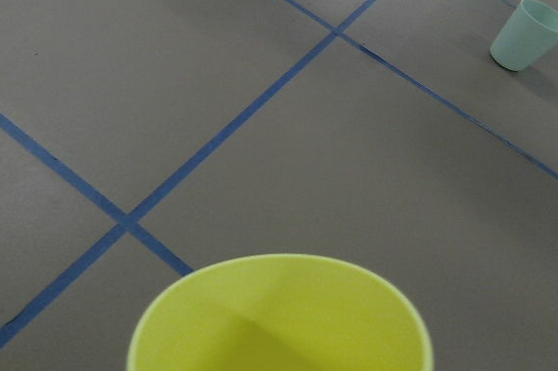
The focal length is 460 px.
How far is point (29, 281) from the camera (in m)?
0.311
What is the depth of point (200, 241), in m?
0.366
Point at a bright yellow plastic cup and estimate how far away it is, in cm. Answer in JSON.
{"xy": [276, 312], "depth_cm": 18.8}
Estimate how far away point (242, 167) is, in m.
0.426
